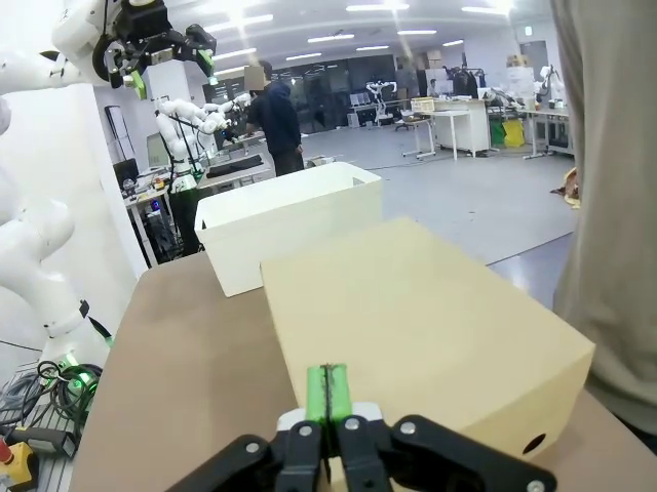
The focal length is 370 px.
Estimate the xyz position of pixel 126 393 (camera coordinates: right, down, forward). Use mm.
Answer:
(-252, 176, 423)

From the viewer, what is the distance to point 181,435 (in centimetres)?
35.1

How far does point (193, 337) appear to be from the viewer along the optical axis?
0.509 m

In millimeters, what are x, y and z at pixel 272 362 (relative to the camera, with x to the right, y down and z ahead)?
(-58, 125, 436)

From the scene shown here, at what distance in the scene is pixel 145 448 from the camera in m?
0.339

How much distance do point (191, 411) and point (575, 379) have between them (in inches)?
14.67

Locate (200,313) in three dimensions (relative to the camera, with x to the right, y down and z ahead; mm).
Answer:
(-188, 86, 563)

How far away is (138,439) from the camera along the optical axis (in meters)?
0.351

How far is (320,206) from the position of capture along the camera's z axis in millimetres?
604

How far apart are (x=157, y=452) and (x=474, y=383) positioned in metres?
0.326

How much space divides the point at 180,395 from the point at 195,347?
0.293 ft

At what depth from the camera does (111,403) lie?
1.334 ft

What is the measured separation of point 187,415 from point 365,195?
1.398ft

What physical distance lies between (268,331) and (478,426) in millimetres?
358

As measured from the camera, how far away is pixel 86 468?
0.312 m

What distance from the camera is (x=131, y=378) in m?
0.446

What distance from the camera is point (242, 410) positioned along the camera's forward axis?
0.372 metres
